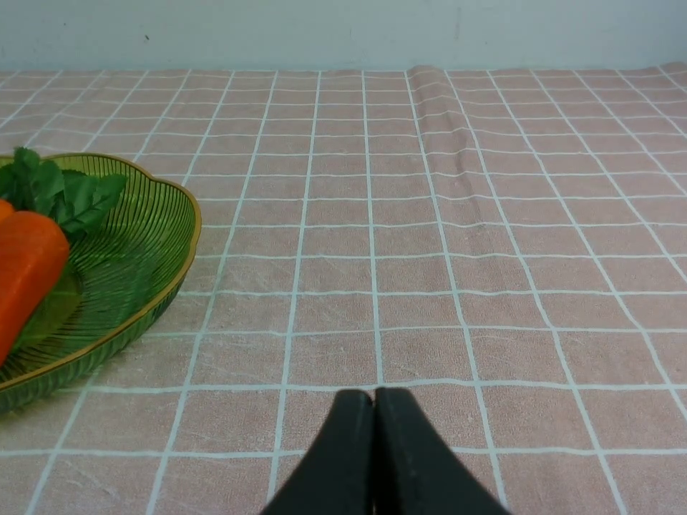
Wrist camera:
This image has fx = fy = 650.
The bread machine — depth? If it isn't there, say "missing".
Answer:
missing
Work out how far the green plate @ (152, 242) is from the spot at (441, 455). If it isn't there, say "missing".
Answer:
13.4 inches
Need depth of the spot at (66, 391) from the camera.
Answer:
12.1 inches
